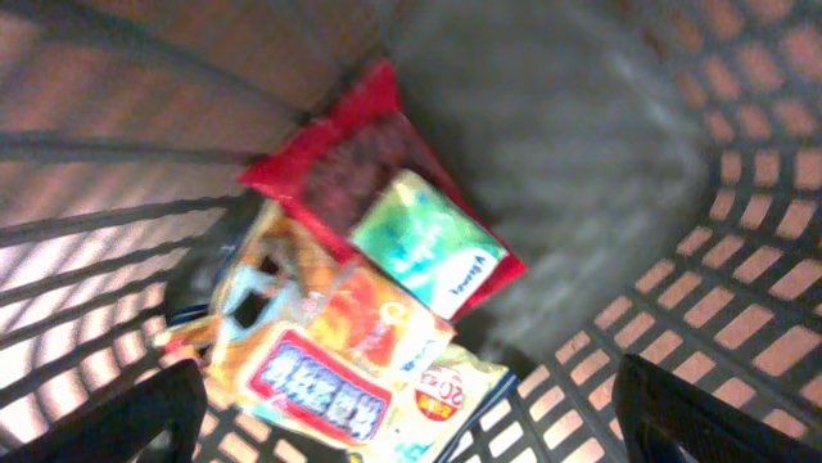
Q: As seen from the camera, a string stretched from the red snack packet @ (326, 175) to the gripper would run in which direction, left or right?
A: Right.
Q: If you cropped rows off the bottom of the photo one at a time, which of the red snack packet @ (326, 175) or the translucent teal packet @ (429, 246) would disappear first?
A: The translucent teal packet.
Q: In a NumPy image array indexed as img[row, col] with row 0 at the top, is the row index of the translucent teal packet @ (429, 246) smaller than that of the red snack packet @ (326, 175)?
A: No.
